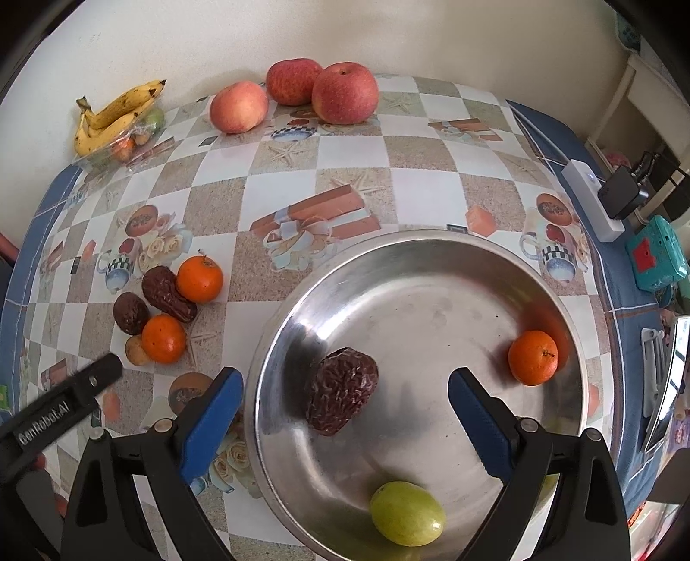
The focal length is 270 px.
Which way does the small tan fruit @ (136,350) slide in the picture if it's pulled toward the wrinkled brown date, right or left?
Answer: right
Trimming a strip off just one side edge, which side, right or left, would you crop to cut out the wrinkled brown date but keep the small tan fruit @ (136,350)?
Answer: right
